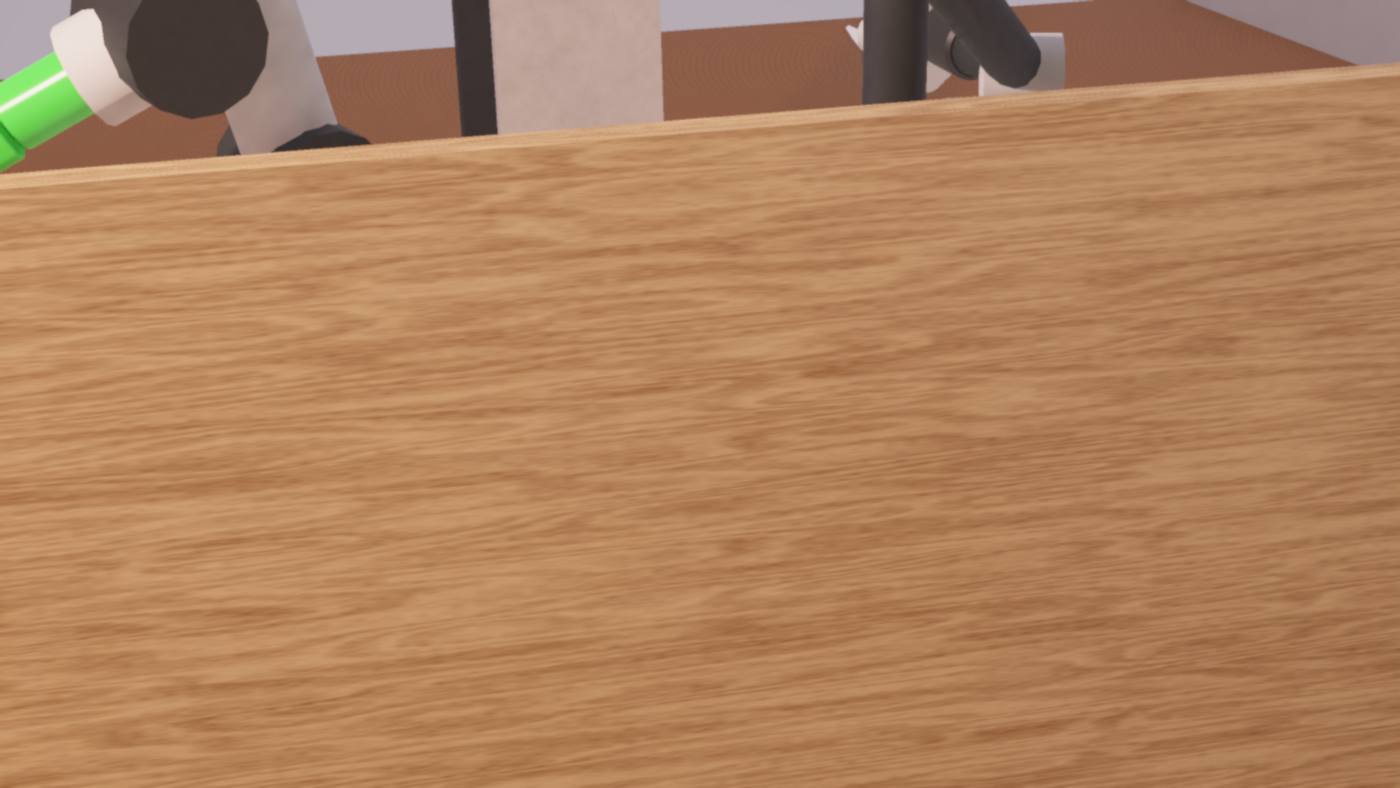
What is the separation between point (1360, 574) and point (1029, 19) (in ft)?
17.11

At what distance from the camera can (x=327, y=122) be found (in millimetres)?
1626

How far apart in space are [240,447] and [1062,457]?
1.297 feet

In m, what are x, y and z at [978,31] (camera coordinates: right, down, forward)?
(0.183, -0.238, 1.336)

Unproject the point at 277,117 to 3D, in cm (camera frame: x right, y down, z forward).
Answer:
(-33.1, -21.6, 159.4)

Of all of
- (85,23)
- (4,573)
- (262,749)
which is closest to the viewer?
(4,573)

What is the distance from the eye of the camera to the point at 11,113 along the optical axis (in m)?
1.44

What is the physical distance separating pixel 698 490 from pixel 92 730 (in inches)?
12.13

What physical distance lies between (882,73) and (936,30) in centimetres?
30.0

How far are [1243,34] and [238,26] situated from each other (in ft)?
16.12

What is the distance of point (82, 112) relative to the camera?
1.46m

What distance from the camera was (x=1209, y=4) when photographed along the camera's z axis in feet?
20.20

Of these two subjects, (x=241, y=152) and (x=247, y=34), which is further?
(x=241, y=152)

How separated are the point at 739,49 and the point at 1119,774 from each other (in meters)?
4.93

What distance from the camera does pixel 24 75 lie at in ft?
4.75

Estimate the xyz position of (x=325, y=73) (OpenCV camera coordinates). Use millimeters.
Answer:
(-1055, -903, 5742)

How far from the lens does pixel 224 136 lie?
167.1 cm

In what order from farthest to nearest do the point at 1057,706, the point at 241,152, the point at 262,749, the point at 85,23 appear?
the point at 241,152 → the point at 85,23 → the point at 1057,706 → the point at 262,749

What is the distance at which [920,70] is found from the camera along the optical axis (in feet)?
4.08

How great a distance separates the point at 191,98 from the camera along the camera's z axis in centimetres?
142.8

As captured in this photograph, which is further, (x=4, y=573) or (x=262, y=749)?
(x=262, y=749)

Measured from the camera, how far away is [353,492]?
3.079ft
